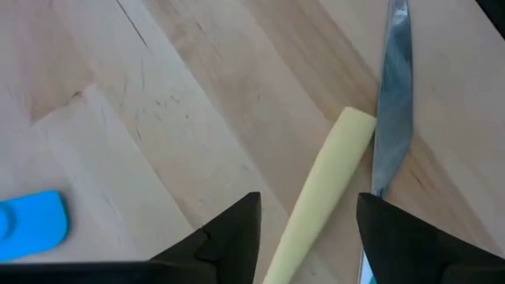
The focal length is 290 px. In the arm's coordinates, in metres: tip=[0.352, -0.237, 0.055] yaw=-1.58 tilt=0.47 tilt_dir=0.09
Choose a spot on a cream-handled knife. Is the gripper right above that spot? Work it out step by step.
Cream-handled knife: pixel (318, 200)
Spot straight below the gripper: (308, 200)
Error right in the picture ≈ 0.005 m
Error up in the picture ≈ 0.000 m
Picture right, in the arm's axes = (cos(yaw), sin(yaw)) = (cos(-1.58), sin(-1.58)) = (-0.009, -1.000)
Picture up, in the arm's axes = (-sin(yaw), cos(yaw)) = (1.000, -0.009)
Move = error right × picture right + error up × picture up = 0.005 × (-0.009, -1.000) + 0.000 × (1.000, -0.009) = (0.000, -0.005) m
Target = tip + move = (0.352, -0.237) + (0.000, -0.005) = (0.352, -0.242) m
Distance to move = √(0.000² + (-0.005)²) = 0.005 m
Lined up (within 0.02 m)? 0.005 < 0.02, so yes
